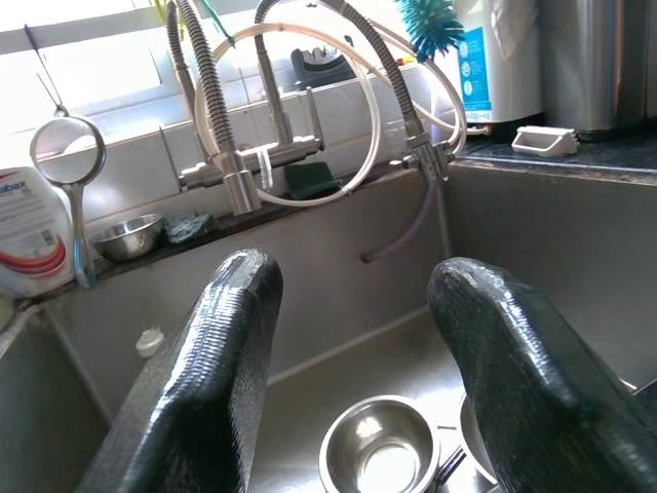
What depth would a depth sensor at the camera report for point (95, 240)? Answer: 18.4 inches or so.
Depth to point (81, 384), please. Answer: Estimated at 17.8 inches.
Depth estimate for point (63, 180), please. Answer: Roughly 17.9 inches.
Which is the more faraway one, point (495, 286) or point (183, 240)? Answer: Point (183, 240) is the more distant one.
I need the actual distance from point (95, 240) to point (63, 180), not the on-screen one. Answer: The distance is about 3.0 inches.
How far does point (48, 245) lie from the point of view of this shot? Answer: 16.9 inches from the camera.
